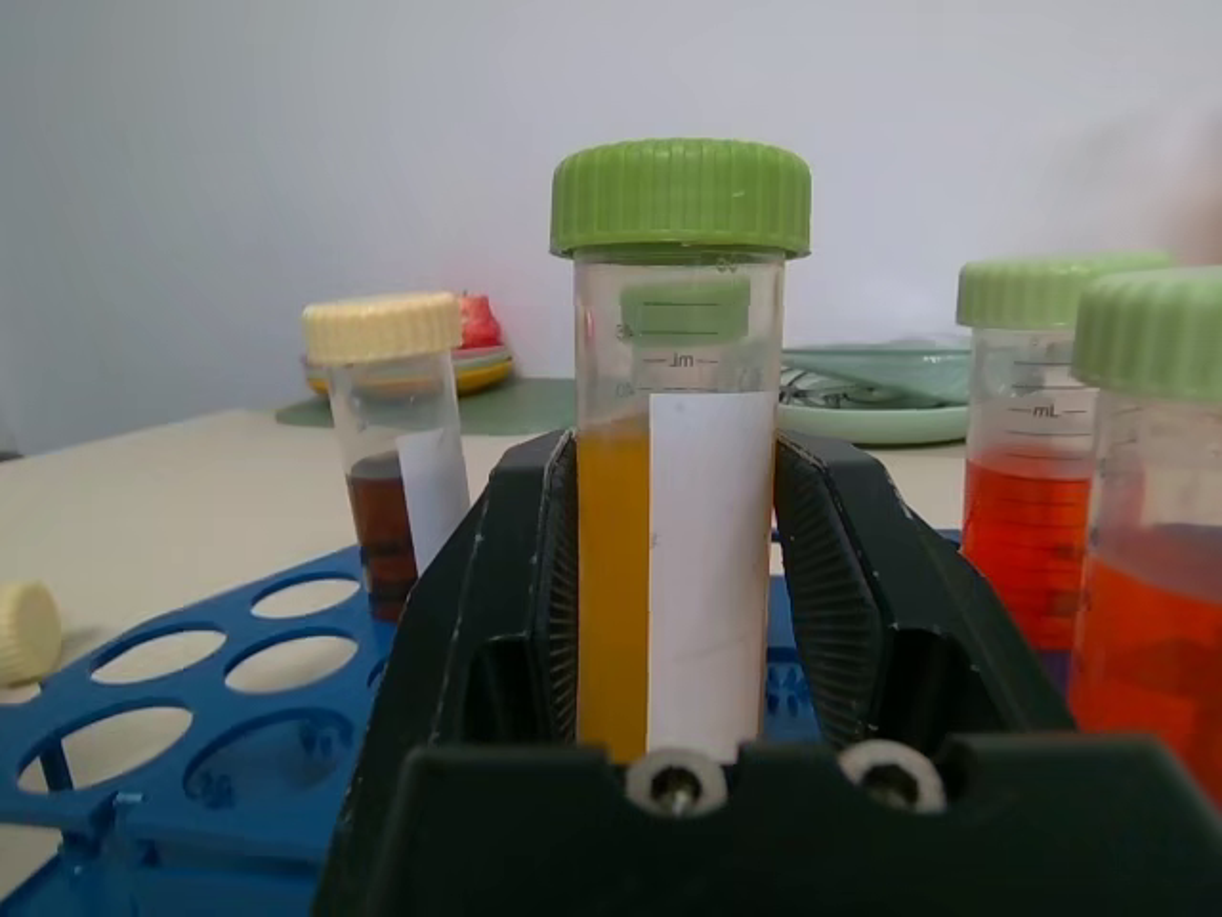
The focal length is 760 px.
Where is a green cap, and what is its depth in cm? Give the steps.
Location: (638, 191)
Edges: (553, 196), (810, 199)
Size in pixels = √((810 - 553)² + (199 - 196)²) = 257 px
True size ≈ 3.2 cm
Depth = focal length × true size / size in pixels = 760 × 3.2 / 257 = 9.5 cm
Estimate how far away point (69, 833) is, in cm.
12.0
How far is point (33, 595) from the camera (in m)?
0.250
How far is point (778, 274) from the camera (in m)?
0.098
